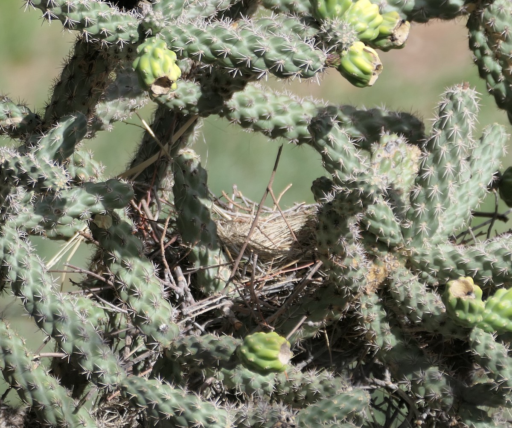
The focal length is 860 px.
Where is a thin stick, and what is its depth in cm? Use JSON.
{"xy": [254, 221], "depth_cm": 54.0}
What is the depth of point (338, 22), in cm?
44.8
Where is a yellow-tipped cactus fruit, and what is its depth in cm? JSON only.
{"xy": [156, 66], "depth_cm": 43.8}
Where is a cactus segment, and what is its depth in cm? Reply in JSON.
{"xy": [199, 222], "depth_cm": 57.1}
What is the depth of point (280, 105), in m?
0.563
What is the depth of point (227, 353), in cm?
49.5
